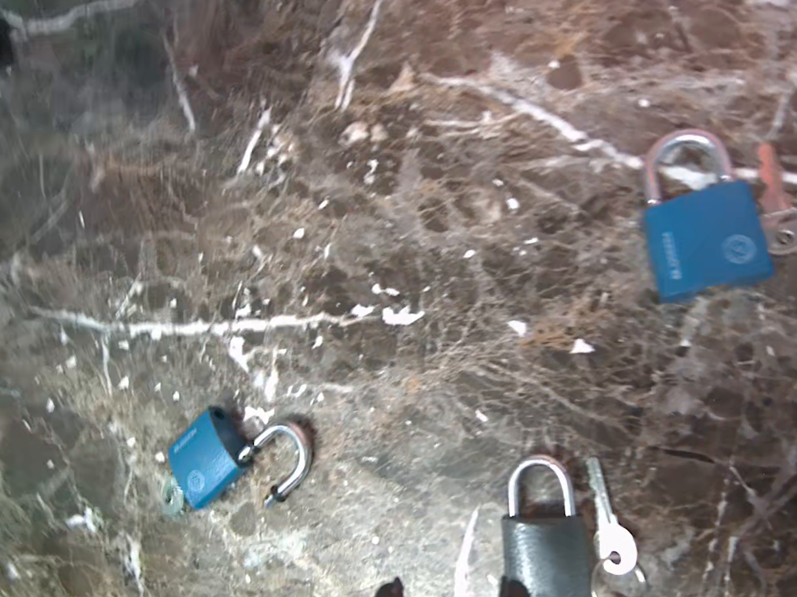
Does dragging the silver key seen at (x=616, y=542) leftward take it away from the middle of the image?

no

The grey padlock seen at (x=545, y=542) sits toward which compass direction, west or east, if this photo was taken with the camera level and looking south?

west

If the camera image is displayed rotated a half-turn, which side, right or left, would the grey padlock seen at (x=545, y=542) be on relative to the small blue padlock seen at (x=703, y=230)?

right

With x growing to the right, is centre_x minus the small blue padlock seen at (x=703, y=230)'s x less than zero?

yes

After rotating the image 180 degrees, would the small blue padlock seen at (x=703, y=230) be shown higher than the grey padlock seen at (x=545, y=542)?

no

